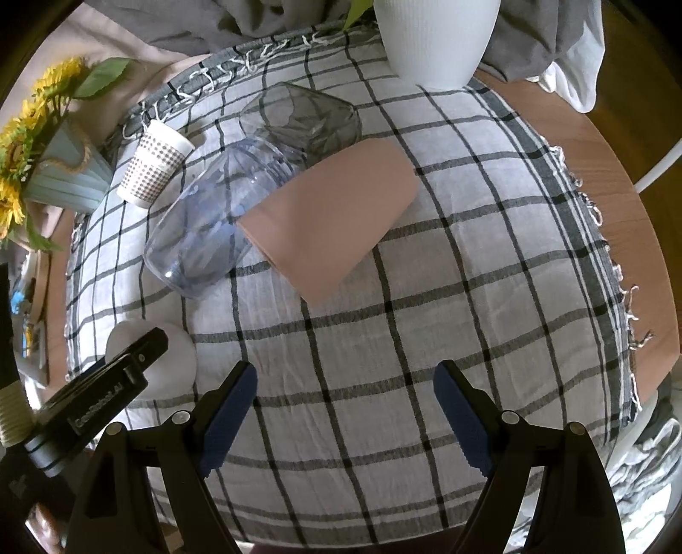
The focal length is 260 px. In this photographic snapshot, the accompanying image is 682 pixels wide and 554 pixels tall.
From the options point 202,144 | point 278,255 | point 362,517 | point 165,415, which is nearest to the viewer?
point 278,255

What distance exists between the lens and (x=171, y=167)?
22.9 cm

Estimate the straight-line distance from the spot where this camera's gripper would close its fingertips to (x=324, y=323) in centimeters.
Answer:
6.3

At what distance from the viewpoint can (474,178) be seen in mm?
197

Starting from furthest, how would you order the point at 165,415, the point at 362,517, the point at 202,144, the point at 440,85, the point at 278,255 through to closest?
the point at 202,144
the point at 440,85
the point at 165,415
the point at 362,517
the point at 278,255

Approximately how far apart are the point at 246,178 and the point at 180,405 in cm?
20.1

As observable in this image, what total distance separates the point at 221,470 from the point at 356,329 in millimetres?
174

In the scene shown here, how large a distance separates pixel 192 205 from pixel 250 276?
7.6cm

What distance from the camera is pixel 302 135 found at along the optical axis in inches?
6.62

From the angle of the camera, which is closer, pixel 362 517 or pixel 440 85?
pixel 362 517

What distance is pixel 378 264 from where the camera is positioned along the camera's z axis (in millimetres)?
193

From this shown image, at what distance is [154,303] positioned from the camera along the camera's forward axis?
215mm

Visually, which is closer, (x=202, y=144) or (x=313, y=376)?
(x=313, y=376)

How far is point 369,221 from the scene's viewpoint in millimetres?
151

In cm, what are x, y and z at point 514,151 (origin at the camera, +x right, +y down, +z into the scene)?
(17.3, -14.4, 19.8)

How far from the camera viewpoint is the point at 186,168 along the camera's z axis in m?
0.249

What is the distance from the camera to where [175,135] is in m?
0.203

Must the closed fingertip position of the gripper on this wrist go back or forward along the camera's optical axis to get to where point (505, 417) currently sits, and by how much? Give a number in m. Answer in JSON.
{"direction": "back", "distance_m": 0.063}

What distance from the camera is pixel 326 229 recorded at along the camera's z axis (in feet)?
0.452

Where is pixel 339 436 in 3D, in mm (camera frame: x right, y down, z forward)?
(-4, 103, 169)

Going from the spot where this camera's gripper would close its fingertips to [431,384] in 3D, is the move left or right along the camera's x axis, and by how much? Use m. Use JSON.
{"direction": "right", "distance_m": 0.060}

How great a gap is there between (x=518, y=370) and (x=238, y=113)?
1.325ft

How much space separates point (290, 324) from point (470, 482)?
0.189 metres

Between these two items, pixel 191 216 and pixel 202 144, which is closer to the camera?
pixel 191 216

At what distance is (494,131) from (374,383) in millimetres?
272

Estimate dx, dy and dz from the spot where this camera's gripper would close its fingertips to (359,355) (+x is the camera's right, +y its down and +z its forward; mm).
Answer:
(10, 7, 51)

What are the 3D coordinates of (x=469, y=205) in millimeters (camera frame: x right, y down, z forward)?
(103, -72, 193)
